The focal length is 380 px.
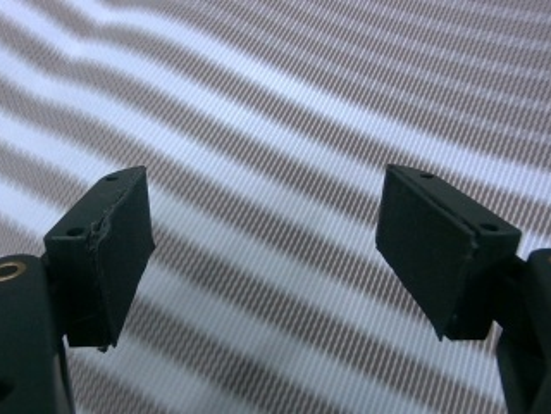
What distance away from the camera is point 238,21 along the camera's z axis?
18.9 centimetres

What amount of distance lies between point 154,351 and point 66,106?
0.113m

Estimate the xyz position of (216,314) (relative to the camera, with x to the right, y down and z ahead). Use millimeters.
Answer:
(-21, 39, 133)

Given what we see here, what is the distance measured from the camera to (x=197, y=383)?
12.3 cm

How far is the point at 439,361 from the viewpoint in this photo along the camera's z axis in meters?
0.135

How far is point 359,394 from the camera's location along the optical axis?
128mm

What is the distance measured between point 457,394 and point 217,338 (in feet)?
0.274

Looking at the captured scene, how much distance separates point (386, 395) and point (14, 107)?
0.189m

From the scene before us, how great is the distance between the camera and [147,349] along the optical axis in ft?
0.410

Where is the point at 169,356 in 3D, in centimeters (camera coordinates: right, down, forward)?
(-3.6, 5.1, 12.5)

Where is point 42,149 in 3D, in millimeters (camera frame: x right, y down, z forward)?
(-99, -24, 150)

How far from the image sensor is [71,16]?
0.588 feet

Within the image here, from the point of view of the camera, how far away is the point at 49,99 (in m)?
0.160

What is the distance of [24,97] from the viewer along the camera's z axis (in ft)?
0.520

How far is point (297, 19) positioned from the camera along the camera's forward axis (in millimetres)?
194
